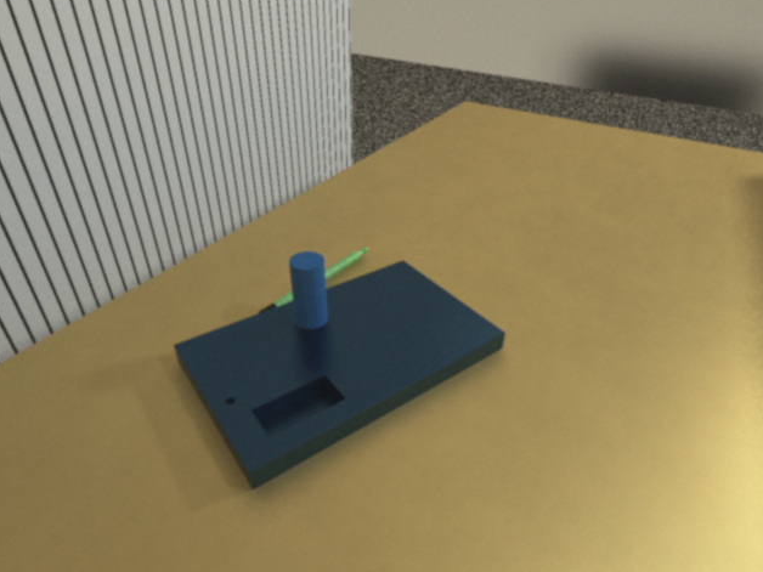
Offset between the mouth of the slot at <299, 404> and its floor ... 14 mm
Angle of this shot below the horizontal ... 34 degrees
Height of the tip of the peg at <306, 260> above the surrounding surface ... 55 mm
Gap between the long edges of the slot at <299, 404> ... 27 mm
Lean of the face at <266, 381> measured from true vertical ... 90 degrees
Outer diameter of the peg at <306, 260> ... 26 mm
